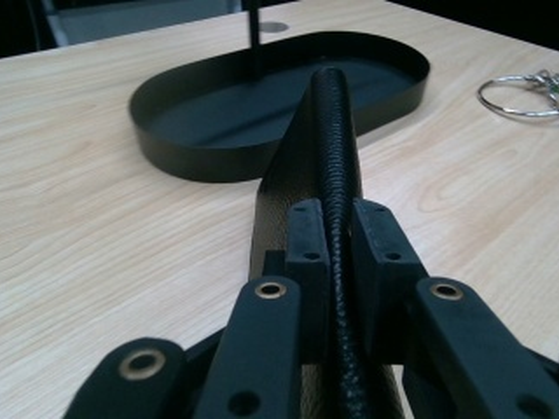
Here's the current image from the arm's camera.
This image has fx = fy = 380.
From the lens, the spot at pixel (418, 140) is about 12.6 inches away.
Of the case at pixel (331, 131) and the spot at pixel (551, 259), the shallower in depth is the case at pixel (331, 131).
The spot at pixel (53, 103) appears at a camera distance of 14.4 inches.
From the lens, the spot at pixel (172, 112) is about 13.9 inches away.
The spot at pixel (219, 98) is at a depth of 14.7 inches.
In this image, the depth of the spot at pixel (428, 93) is roughly 15.2 inches.
The camera sees the spot at pixel (390, 243) at a depth of 3.2 inches.
The actual distance between the case at pixel (331, 131) and the spot at pixel (53, 103) is close to 12.5 inches.
